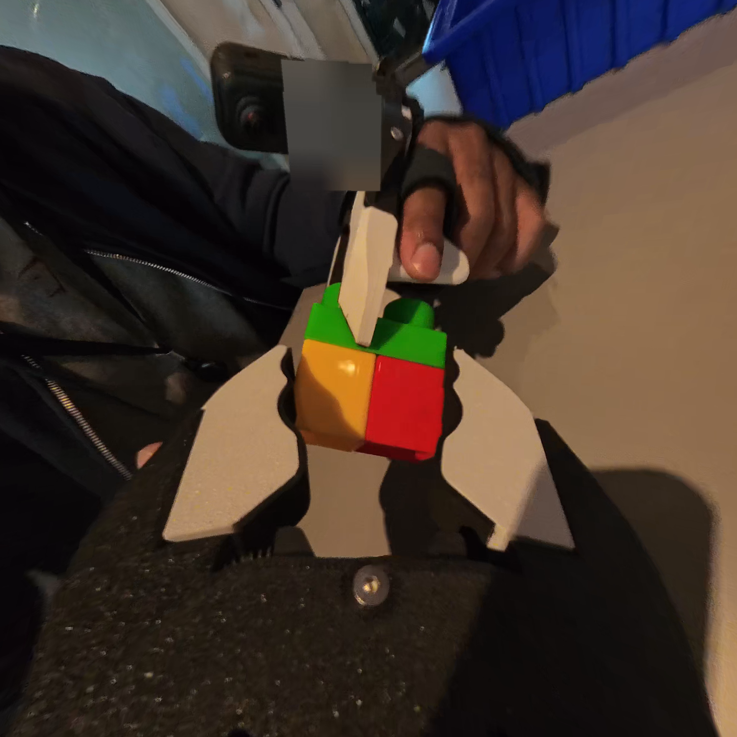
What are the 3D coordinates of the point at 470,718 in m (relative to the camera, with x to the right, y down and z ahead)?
(0.013, 0.043, 0.038)

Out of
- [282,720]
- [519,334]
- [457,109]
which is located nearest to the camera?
[282,720]

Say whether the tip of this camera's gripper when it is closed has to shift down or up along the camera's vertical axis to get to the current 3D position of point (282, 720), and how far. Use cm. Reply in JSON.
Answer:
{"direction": "down", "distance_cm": 5.1}

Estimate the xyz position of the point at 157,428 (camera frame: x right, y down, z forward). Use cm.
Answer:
(-22.0, 6.3, 32.3)

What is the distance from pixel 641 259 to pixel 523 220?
0.08 metres

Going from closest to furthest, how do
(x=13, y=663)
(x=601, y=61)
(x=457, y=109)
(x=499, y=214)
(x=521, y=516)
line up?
(x=521, y=516) → (x=499, y=214) → (x=13, y=663) → (x=601, y=61) → (x=457, y=109)

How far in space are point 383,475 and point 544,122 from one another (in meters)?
0.36

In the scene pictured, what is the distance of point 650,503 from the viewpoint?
5.15 inches

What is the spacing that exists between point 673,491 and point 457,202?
0.16 meters

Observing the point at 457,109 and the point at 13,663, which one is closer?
the point at 13,663

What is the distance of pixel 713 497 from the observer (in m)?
0.12

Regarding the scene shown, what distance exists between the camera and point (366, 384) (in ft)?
0.40

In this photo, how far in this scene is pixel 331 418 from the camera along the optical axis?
0.385 ft

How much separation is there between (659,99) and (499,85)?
13.6 cm

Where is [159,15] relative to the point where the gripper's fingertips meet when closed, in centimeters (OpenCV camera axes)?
(-114.4, -192.4, 154.7)

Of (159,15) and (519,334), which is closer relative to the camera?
(519,334)

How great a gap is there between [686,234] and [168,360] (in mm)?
445

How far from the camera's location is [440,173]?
0.447 ft

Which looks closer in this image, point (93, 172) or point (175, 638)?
point (175, 638)

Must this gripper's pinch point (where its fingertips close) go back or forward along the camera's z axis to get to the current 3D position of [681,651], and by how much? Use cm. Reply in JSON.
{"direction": "back", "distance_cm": 9.7}

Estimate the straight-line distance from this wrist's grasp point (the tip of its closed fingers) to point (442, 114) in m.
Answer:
0.14

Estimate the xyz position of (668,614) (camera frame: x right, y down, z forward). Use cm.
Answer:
(5.0, 4.1, 5.1)

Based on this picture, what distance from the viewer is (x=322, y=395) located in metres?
0.12

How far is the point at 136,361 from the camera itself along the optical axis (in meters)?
0.32

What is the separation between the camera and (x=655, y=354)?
0.16 m

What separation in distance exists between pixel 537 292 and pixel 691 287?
0.07m

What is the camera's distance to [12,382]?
249mm
